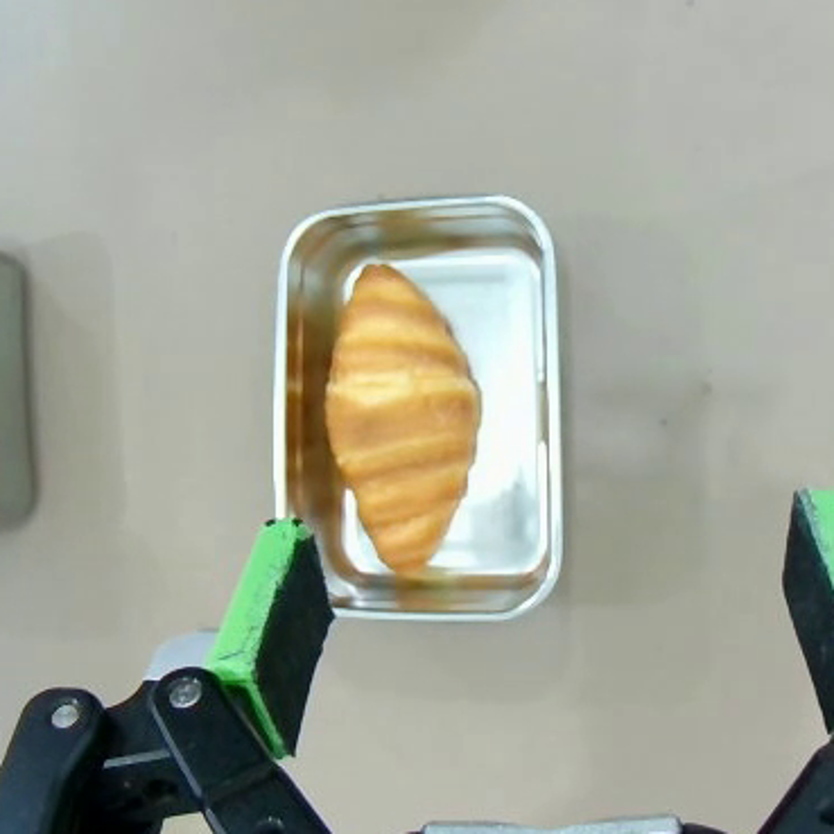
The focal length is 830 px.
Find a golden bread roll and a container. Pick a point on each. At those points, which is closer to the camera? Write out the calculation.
Golden bread roll: at (401, 396), depth ≈ 35.7 cm
Container: at (478, 252), depth ≈ 40.5 cm
Comparison: 35.7 < 40.5
Closer to the camera: golden bread roll
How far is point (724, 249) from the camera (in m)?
0.397
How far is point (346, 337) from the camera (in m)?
0.371
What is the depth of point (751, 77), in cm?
40.6
